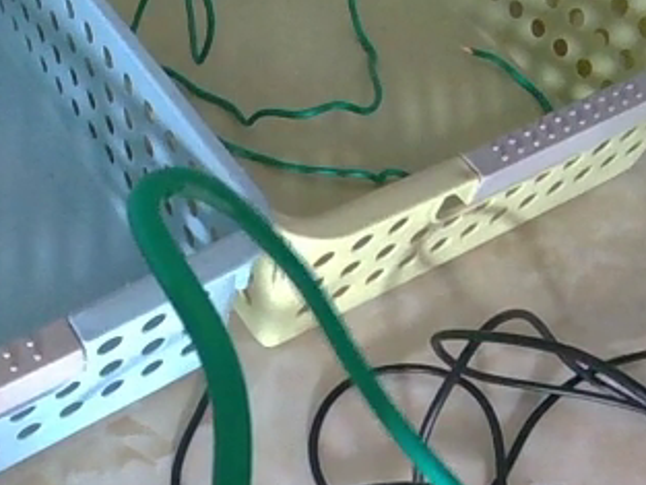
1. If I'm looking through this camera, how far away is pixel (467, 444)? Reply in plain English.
Approximately 11.3 inches.
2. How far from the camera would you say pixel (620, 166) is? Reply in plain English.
That's 14.3 inches.
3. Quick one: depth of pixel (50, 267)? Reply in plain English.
Pixel (50, 267) sits about 11.8 inches away.
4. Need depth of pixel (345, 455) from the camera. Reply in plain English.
10.9 inches or so.
